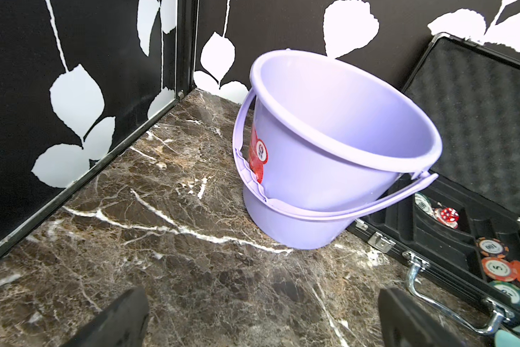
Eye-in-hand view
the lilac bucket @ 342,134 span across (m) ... 0.220
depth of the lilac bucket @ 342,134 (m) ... 0.356
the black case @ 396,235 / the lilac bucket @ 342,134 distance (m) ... 0.151
